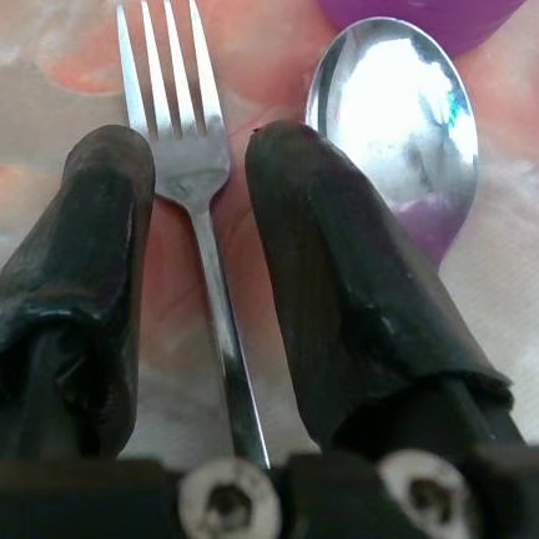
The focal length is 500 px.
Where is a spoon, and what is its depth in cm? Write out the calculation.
Pixel: (397, 115)
Edges: (334, 41), (474, 195)
Apparent span = √((474 − 334)² + (195 − 41)²) = 208 px
Physical span ≈ 4.4 cm
Depth = focal length × physical span / apparent span = 500 × 4.4 / 208 = 10.6 cm
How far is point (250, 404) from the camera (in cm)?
9.6
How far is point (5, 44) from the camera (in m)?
0.150
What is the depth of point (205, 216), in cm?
11.1
